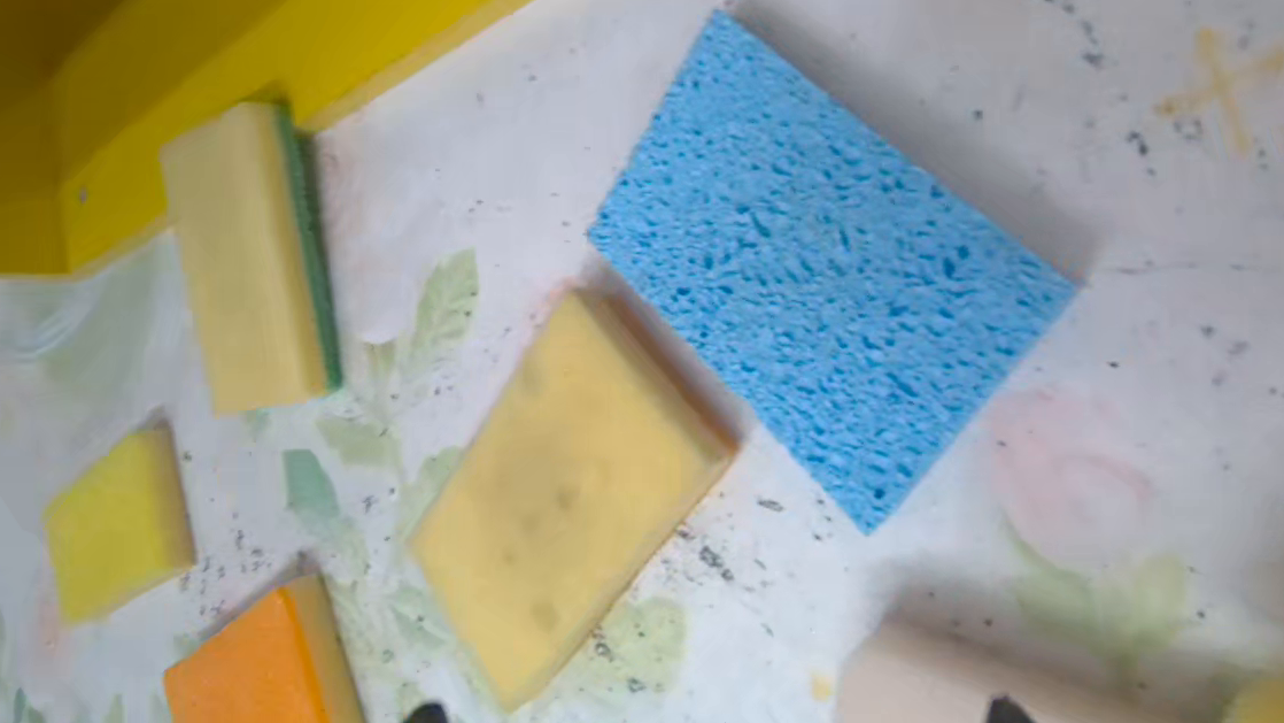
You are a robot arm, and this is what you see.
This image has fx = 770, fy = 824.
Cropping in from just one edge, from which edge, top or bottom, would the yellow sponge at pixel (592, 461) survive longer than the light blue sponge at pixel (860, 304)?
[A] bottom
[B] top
B
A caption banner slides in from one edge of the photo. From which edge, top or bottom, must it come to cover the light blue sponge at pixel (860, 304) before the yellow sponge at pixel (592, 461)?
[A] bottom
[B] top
B
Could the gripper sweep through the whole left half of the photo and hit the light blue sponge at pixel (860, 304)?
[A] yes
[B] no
B
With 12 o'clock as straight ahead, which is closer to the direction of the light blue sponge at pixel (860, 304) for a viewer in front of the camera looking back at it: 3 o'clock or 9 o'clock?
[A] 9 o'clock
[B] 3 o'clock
A
